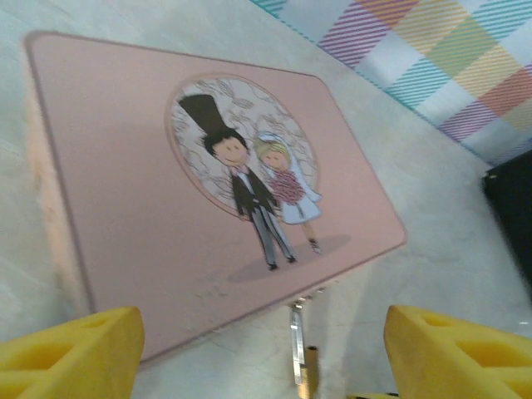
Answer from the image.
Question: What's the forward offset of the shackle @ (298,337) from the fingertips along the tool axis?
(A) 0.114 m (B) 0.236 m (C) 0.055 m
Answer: A

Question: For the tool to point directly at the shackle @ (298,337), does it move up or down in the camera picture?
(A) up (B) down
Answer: B

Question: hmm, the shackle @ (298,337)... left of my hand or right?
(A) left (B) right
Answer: B

